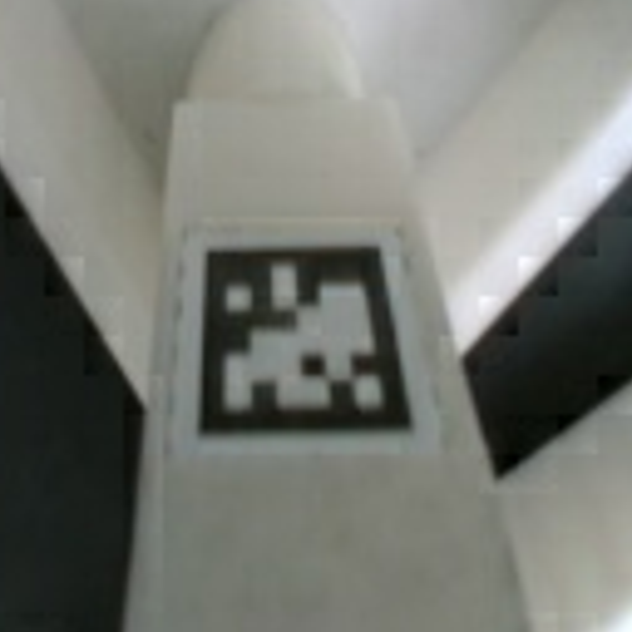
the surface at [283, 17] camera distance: 12.9 cm
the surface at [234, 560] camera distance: 6.8 cm
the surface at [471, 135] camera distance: 14.0 cm
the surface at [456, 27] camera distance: 13.9 cm
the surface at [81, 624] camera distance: 17.0 cm
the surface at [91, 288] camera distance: 11.6 cm
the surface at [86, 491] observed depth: 16.0 cm
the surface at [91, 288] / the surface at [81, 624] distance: 7.1 cm
